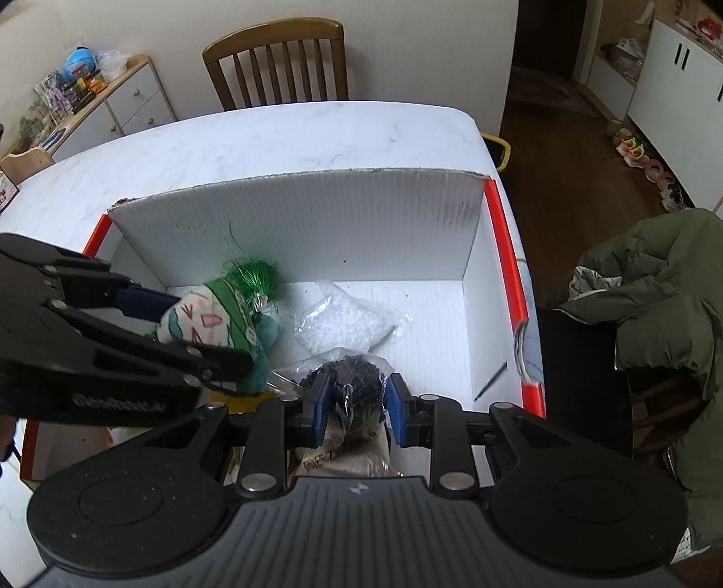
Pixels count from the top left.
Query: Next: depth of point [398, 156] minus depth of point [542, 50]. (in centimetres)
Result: -144.8
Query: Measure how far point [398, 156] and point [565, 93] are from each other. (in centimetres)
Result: 256.5
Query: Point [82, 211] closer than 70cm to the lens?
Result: yep
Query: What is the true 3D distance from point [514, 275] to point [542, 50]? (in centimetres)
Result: 291.2
